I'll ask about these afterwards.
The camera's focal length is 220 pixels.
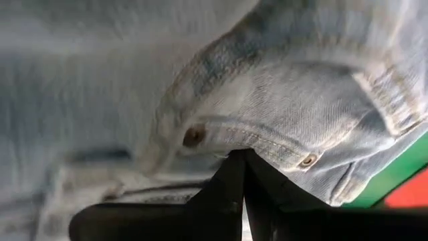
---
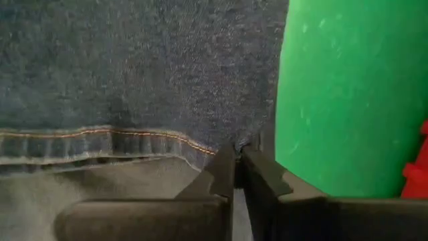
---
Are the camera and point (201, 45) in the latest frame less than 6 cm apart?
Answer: no
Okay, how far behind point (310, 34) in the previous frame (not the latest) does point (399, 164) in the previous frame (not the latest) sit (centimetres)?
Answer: 9.0 cm
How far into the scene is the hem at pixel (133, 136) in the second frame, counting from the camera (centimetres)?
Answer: 13.0 cm
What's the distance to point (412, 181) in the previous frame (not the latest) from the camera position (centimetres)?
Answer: 20.1 cm
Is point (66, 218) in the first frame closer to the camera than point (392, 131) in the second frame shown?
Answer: yes
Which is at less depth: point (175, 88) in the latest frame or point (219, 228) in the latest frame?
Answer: point (219, 228) in the latest frame
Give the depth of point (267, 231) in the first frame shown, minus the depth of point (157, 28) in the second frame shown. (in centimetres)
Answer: -5.1 cm
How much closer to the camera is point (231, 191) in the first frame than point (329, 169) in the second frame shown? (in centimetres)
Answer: 9.4 cm
